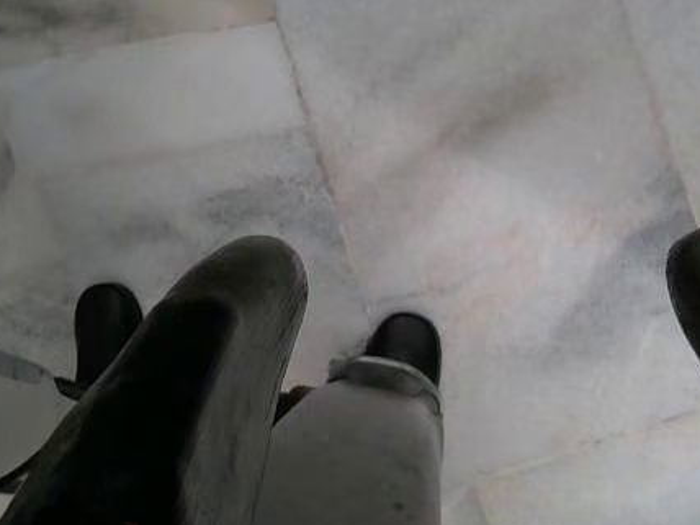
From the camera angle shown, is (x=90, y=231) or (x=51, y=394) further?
(x=90, y=231)

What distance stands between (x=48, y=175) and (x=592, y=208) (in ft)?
1.763

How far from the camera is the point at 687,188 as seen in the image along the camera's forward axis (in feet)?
1.955

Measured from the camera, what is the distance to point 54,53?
676 millimetres

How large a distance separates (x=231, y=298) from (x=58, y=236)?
26.14 inches

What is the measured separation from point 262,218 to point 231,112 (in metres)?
0.109

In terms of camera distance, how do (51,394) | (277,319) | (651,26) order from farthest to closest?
(651,26)
(51,394)
(277,319)

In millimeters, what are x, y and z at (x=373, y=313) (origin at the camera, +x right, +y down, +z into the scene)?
(24, 49, 639)

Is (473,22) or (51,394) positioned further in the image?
(473,22)

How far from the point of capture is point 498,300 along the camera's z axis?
62.2 centimetres

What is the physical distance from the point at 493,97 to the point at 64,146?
1.407 feet

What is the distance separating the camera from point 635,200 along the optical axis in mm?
603

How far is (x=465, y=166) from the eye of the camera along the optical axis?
0.624m

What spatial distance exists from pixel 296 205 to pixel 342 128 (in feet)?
0.284

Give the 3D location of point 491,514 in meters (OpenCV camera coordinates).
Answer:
(0.134, 0.238, 0.628)

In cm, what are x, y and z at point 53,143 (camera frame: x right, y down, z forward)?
(-29.9, -12.1, 67.8)

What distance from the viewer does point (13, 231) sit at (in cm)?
68.6

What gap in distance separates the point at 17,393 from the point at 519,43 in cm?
50.4

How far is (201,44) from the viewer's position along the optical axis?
2.149ft

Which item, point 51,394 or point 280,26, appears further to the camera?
point 280,26

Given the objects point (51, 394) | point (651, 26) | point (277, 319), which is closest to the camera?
point (277, 319)

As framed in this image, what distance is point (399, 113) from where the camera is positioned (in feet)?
2.072

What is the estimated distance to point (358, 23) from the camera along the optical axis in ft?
2.080
